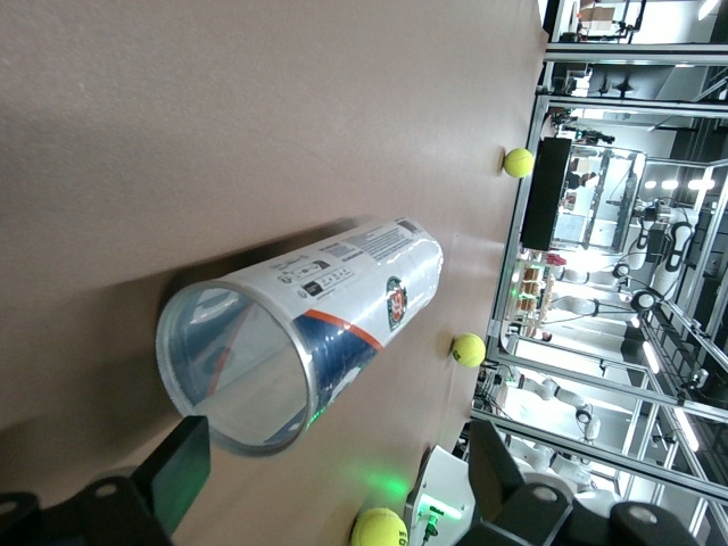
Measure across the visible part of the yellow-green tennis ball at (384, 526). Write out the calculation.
True span ≈ 5.9 cm
Endpoints: (355, 526), (405, 526)
Span in pixels = 405 - 355 = 50 px
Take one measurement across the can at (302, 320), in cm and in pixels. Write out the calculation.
True span ≈ 7.0 cm
Endpoints: (247, 267), (358, 374)
Span in pixels = sqrt((358 - 247)^2 + (374 - 267)^2) = 154 px
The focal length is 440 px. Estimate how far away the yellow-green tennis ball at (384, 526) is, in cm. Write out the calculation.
Depth = focal length * true span / span in pixels = 440 * 5.9 / 50 = 51.9 cm
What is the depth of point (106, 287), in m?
0.159
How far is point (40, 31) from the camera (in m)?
0.124
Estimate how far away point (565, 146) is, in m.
1.889
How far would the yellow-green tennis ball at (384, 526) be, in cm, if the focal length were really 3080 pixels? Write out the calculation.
Depth = focal length * true span / span in pixels = 3080 * 5.9 / 50 = 363.4 cm
